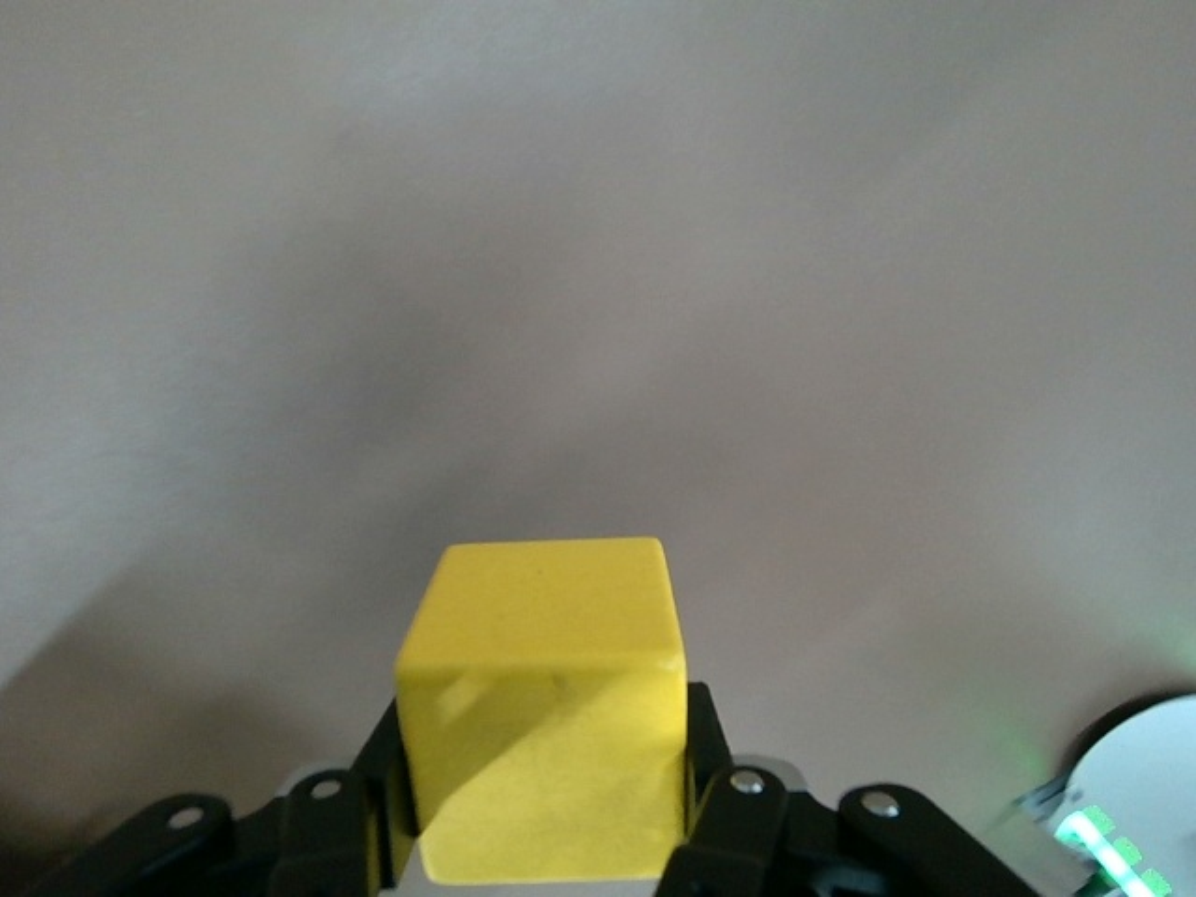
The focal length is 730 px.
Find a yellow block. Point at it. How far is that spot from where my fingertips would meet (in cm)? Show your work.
Where the fingertips would meet: at (555, 714), depth ~ 16.4 cm
Yellow block: at (542, 662), depth ~ 12.2 cm
Forward = object depth - fingertip depth = 12.2 - 16.4 = -4.2 cm
Right of the fingertips ~ 0.1 cm
Down from the fingertips ~ -2.4 cm
Distance = sqrt(forward**2 + right**2 + down**2) = sqrt((-4.2)**2 + 0.1**2 + (-2.4)**2) = 4.8 cm
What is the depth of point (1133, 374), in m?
0.409
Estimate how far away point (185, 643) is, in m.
0.406
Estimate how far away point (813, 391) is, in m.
0.387
